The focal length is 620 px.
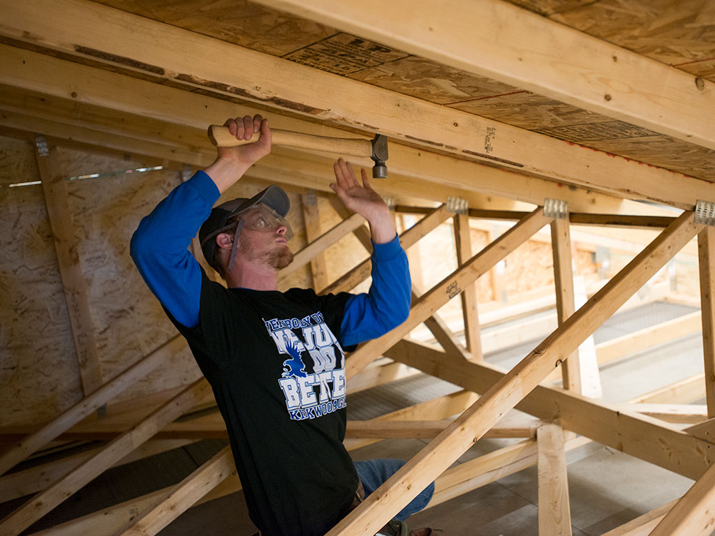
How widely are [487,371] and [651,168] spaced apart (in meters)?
1.60

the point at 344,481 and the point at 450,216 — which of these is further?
the point at 450,216

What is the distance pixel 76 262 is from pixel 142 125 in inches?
57.1

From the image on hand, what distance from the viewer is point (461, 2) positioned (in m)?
1.17

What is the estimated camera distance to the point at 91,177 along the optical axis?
13.4 feet

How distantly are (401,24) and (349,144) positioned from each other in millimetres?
767

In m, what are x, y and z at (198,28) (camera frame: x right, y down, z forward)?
(-0.37, -0.56, 1.45)

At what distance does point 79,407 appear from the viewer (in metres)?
3.08

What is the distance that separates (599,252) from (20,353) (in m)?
5.55

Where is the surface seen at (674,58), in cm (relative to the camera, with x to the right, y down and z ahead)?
(73, -48, 142)

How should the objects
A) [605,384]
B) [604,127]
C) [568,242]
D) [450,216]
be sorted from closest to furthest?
1. [604,127]
2. [568,242]
3. [450,216]
4. [605,384]

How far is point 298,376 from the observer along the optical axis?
1857mm

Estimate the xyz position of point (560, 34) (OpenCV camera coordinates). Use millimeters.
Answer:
(425, -489, 1300)

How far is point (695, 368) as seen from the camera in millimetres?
4637

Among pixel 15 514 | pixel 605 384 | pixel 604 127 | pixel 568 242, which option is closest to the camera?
pixel 604 127

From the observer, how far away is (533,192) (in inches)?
116

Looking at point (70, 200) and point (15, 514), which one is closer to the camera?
point (15, 514)

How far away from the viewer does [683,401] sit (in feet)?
12.3

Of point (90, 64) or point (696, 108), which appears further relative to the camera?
point (90, 64)

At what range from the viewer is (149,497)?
8.77 feet

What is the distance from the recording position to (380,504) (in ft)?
5.31

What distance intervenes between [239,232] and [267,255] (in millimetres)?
118

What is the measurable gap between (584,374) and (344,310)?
2182mm
